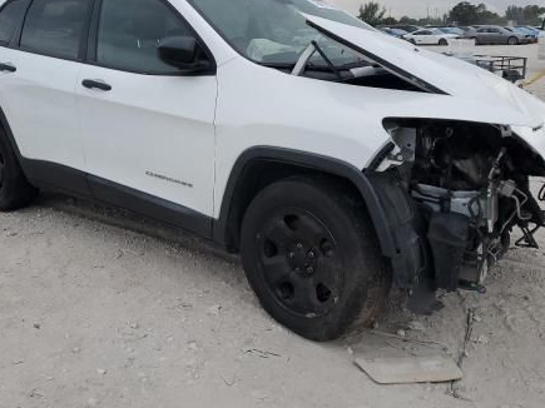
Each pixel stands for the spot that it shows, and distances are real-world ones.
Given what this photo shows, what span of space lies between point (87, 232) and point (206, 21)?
2.02 m

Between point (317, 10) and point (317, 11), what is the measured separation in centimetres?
4

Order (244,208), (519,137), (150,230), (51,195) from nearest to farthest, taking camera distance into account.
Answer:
1. (519,137)
2. (244,208)
3. (150,230)
4. (51,195)

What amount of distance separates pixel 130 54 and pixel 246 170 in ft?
3.86

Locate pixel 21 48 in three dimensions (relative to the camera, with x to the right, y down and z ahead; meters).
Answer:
(-1.85, -1.15, 4.76)

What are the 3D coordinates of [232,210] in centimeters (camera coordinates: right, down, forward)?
(-21, 4, 351)

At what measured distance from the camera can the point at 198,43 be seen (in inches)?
138

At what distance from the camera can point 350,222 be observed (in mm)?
3024

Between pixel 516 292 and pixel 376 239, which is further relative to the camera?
pixel 516 292

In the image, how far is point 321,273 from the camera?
10.5ft

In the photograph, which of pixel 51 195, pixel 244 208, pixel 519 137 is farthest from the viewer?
pixel 51 195

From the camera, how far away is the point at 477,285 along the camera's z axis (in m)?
3.17

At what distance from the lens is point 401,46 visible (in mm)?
3367

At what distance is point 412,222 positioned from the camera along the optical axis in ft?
9.94

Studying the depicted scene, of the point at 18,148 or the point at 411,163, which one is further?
the point at 18,148

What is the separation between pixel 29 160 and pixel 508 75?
341cm

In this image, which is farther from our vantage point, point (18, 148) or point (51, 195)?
point (51, 195)

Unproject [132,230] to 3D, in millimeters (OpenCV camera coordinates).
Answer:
(-1034, 198, 4834)

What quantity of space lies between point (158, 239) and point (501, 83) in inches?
99.2

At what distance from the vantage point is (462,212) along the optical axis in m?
3.03

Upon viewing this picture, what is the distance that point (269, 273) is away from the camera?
340cm

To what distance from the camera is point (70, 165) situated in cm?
444

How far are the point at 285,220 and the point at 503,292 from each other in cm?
157
